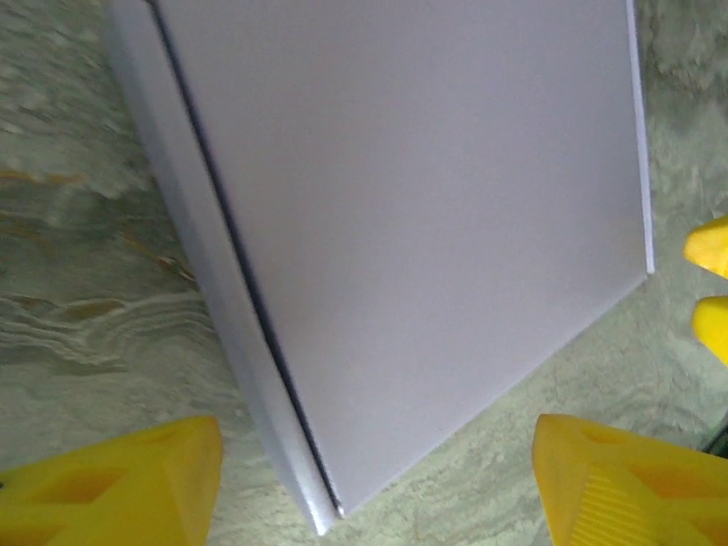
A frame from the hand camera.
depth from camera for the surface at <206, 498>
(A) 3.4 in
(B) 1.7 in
A
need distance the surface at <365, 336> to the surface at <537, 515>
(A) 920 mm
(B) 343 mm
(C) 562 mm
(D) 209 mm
D
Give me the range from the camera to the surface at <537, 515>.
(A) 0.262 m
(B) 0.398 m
A
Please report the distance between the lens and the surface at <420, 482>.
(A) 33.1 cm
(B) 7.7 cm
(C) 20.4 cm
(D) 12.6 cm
C
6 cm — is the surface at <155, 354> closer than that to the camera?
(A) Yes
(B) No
B
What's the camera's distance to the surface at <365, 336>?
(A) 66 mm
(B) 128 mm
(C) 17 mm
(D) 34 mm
B
